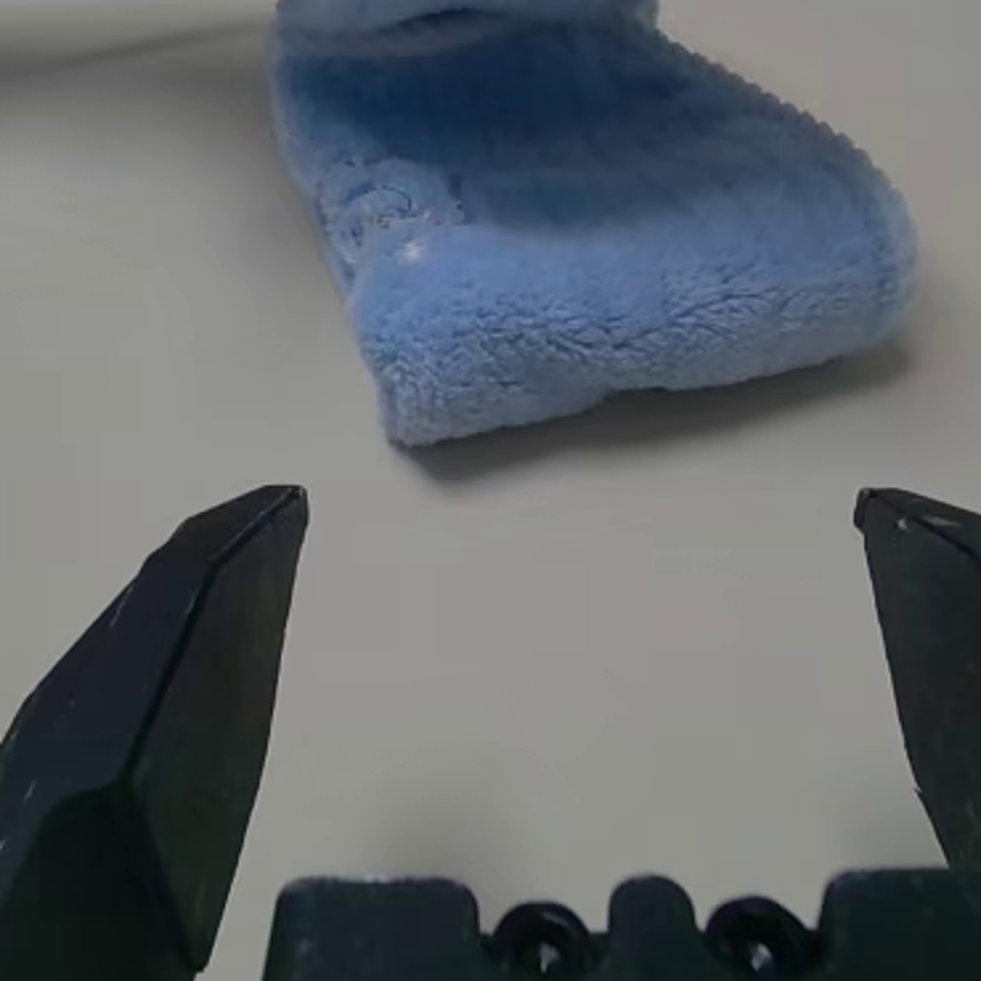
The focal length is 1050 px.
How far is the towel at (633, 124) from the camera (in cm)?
24.2
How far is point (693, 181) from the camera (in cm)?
22.0
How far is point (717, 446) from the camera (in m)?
0.214
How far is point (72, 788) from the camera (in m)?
0.074
